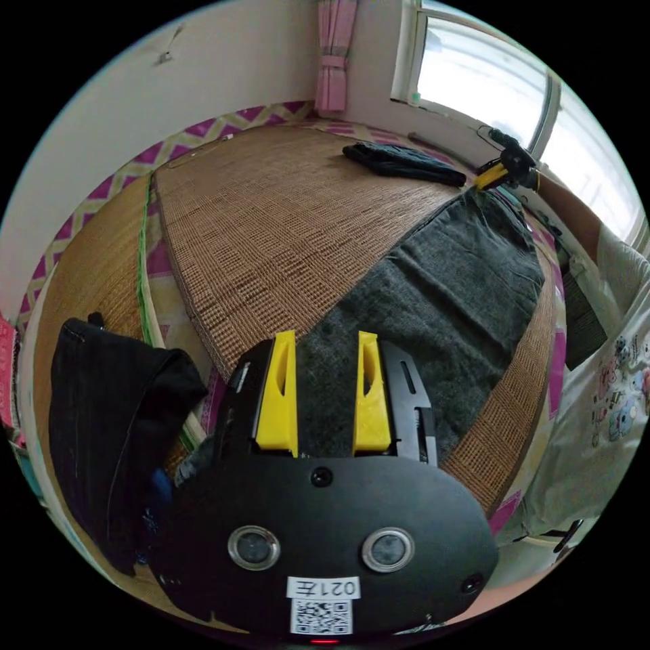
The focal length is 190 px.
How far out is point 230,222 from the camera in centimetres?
36.6

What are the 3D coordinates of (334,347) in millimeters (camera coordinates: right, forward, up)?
(6, 246, -23)

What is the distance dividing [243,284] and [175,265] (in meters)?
0.195

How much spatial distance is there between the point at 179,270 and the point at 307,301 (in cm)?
27.6

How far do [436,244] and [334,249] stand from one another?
216mm

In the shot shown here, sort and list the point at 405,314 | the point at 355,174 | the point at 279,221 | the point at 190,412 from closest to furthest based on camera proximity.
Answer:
the point at 190,412
the point at 405,314
the point at 279,221
the point at 355,174

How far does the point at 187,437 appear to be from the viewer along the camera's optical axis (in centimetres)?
16.5

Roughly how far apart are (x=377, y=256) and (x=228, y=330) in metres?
0.280

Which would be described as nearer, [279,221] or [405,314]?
[405,314]

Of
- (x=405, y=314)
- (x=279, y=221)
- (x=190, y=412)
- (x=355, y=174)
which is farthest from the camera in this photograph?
(x=355, y=174)

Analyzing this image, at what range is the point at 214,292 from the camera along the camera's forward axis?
280mm

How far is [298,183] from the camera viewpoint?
45.9cm

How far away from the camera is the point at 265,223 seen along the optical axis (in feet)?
1.190

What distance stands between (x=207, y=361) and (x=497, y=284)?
0.556 meters

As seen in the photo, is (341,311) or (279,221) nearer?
(341,311)

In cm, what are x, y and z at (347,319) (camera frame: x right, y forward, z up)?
(2.4, 26.2, 1.4)

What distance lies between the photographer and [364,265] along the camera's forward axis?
31.9 centimetres

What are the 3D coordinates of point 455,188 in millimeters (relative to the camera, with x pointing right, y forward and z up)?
(523, 557, 586)

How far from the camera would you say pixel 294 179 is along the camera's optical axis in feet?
1.545

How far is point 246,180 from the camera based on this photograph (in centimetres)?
47.8

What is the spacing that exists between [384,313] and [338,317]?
0.225 feet

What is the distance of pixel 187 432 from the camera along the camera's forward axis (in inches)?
6.63

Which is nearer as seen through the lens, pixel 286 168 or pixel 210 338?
pixel 210 338
